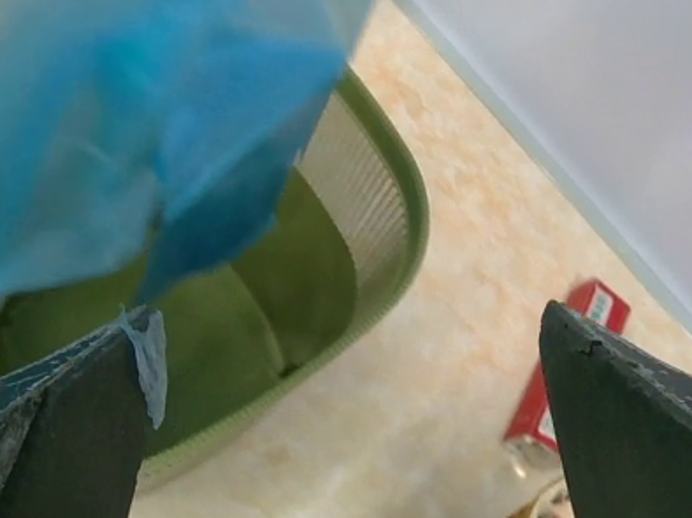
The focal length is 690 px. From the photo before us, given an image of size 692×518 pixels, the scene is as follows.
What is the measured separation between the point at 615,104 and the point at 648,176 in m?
0.085

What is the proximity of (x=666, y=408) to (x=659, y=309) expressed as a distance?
710 millimetres

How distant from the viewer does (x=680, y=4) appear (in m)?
0.592

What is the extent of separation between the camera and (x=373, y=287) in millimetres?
400

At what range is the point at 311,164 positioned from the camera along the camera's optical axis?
1.449 ft

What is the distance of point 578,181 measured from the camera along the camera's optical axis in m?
0.781

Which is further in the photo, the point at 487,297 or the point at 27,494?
the point at 487,297

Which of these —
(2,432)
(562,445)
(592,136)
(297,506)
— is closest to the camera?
(2,432)

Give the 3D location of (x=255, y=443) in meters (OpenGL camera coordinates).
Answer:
(-0.074, -0.151, -0.577)

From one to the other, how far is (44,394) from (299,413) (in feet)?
1.682

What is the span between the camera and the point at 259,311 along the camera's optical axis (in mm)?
622

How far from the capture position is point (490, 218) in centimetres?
72.9

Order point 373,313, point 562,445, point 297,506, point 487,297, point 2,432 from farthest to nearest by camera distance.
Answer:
point 487,297, point 297,506, point 373,313, point 562,445, point 2,432

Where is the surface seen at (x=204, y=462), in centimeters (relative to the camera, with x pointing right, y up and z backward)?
(-11.3, -16.2, -56.1)

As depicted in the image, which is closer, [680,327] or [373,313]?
[373,313]

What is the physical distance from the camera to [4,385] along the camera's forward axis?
10.0 centimetres

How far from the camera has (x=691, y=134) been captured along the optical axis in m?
0.648

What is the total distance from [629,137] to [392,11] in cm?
31.9

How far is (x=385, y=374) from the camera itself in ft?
2.061

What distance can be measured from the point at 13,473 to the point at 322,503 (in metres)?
0.515

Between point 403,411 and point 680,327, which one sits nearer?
point 403,411

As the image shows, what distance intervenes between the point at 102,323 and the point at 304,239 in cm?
20.7

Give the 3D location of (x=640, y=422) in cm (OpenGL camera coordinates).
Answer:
(4.2, -2.3, -9.7)
